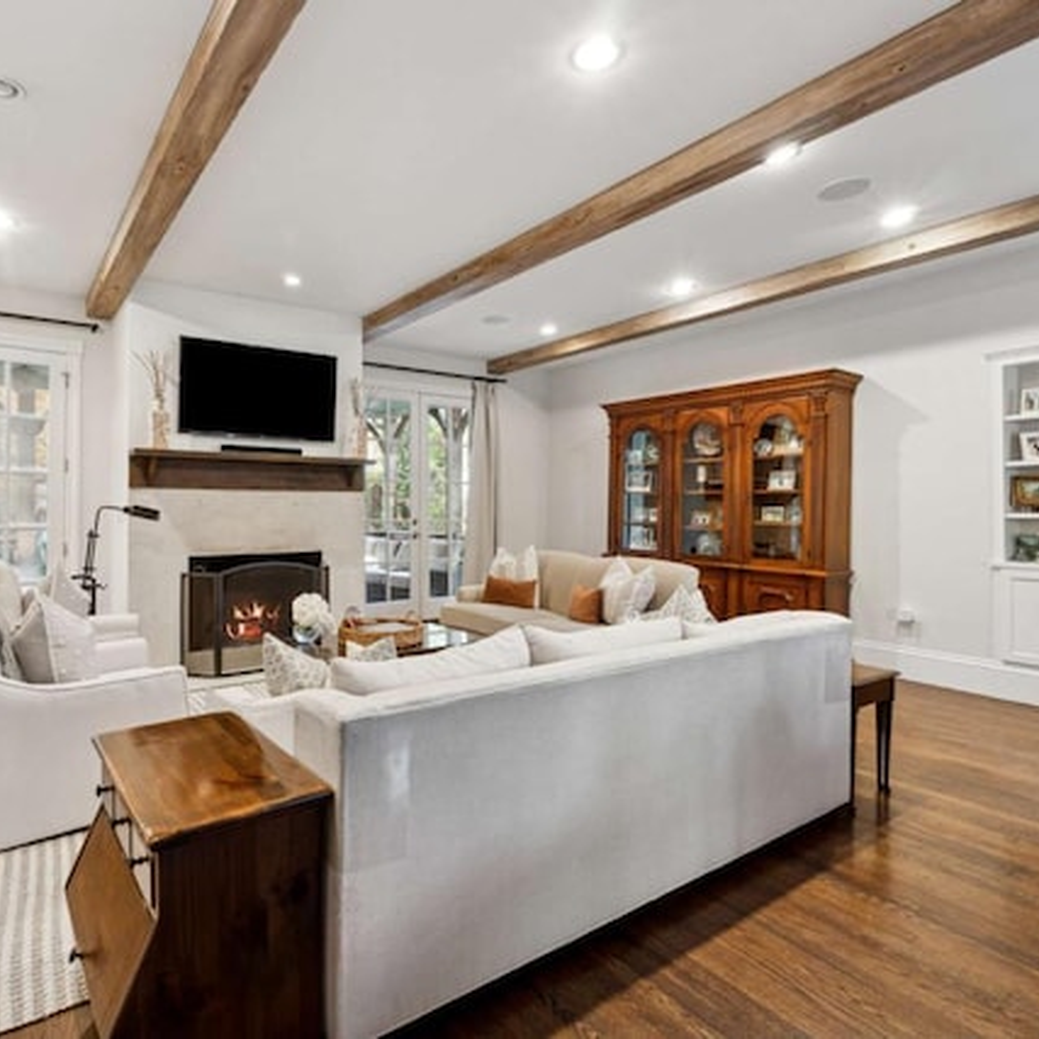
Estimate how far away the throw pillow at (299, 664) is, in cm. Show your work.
Edges: (262, 667), (330, 667)
Physical size ≈ 21.1 cm
Size in pixels = 330 − 262 = 68 px
Focal length ≈ 690 px
Distance from the camera = focal length × physical size / size in pixels = 690 × 21.1 / 68 = 214.1 cm
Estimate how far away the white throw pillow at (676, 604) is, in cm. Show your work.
Edges: (647, 613), (715, 619)
Physical size ≈ 29.3 cm
Size in pixels = √((715 − 647)² + (619 − 613)²) = 68 px
Distance from the camera = focal length × physical size / size in pixels = 690 × 29.3 / 68 = 297.3 cm
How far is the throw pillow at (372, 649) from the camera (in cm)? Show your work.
Edges: (345, 654), (397, 647)
Physical size ≈ 16.5 cm
Size in pixels = √((397 − 345)² + (654 − 647)²) = 52 px
Distance from the camera = focal length × physical size / size in pixels = 690 × 16.5 / 52 = 218.9 cm
